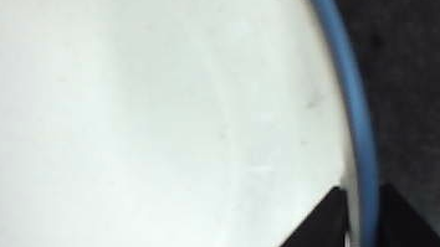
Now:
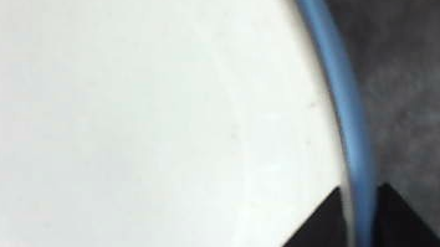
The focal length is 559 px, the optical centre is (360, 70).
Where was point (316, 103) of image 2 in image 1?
moved
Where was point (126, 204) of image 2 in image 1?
out of view
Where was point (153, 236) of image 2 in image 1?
out of view
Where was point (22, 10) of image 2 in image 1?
out of view
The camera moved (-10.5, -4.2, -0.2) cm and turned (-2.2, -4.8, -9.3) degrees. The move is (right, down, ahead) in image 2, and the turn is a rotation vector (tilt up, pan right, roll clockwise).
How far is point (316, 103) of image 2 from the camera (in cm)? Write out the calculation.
Match in image 1: it moved, so can't triangulate
Depth ≈ 13.5 cm
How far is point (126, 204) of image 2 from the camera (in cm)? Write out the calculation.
Match in image 1: out of view, so can't triangulate
Depth ≈ 17.2 cm
